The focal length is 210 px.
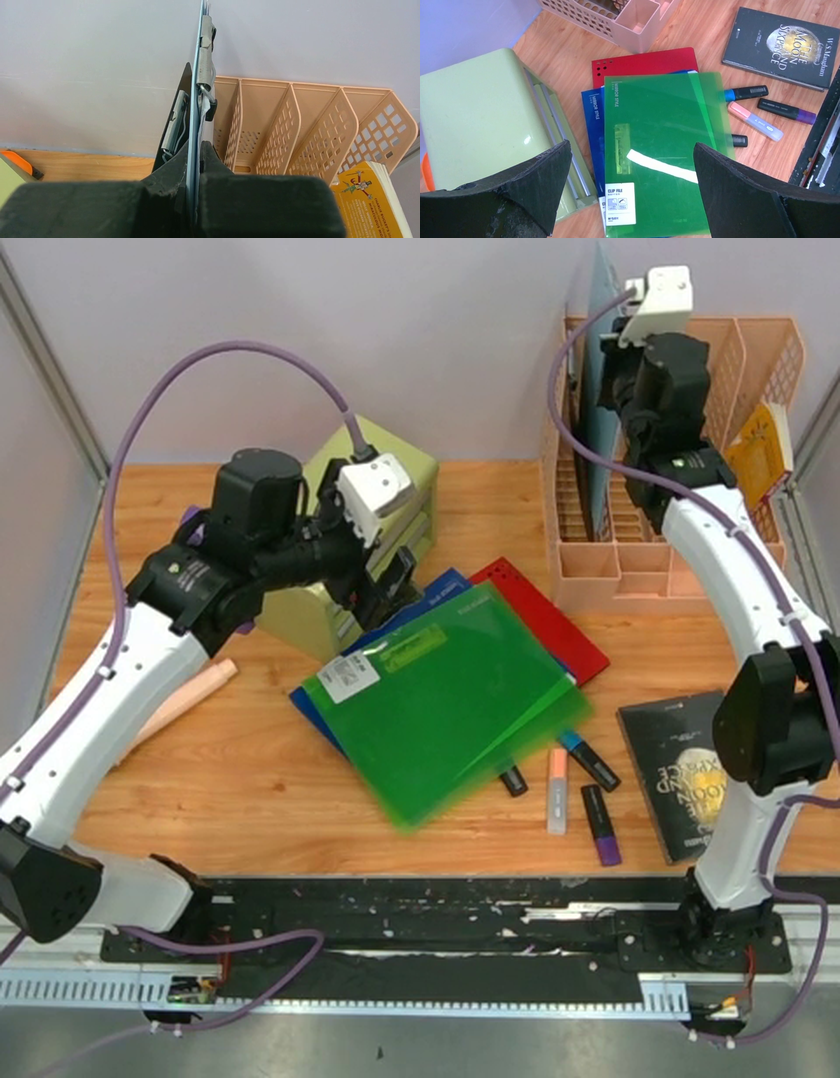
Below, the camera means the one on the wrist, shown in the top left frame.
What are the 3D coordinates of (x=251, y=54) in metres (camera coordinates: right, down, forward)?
(0.063, -0.092, 0.307)

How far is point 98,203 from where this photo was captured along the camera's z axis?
31mm

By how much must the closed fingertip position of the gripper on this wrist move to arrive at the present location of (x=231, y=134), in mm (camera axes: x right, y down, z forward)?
(50, 13, 243)

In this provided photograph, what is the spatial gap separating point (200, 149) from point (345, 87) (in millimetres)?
317

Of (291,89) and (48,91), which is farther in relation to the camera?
(48,91)

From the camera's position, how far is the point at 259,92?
1.150ft

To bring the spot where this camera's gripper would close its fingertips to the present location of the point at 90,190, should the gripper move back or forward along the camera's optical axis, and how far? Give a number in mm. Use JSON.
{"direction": "back", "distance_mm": 117}

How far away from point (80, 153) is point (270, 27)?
52.9 cm

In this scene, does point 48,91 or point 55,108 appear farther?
point 55,108

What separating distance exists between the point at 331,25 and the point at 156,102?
29.7cm

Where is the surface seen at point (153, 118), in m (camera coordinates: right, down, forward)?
(-0.111, 0.001, 0.431)

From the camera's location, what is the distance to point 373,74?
319 mm

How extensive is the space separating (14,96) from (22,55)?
124 millimetres

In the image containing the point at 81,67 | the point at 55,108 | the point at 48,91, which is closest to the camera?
the point at 81,67

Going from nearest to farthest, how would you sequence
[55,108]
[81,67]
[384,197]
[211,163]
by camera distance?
[211,163], [384,197], [81,67], [55,108]

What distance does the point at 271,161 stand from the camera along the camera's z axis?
0.404m

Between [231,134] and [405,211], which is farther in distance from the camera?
[405,211]

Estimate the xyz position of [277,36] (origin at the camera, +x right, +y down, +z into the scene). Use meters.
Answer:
(0.093, -0.109, 0.285)

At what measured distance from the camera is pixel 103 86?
372mm

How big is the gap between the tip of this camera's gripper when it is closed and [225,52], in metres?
0.197

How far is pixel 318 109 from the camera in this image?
1.221 feet

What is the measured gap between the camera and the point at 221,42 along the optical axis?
29.6 cm

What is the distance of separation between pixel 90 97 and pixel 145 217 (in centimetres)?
41.7

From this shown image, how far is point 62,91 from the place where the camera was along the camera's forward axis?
38.9 centimetres

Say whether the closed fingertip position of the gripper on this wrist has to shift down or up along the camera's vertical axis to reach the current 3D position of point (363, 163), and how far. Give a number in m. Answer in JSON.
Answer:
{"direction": "down", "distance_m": 0.055}

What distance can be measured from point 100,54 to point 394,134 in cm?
46.7

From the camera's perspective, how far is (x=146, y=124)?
17.69 inches
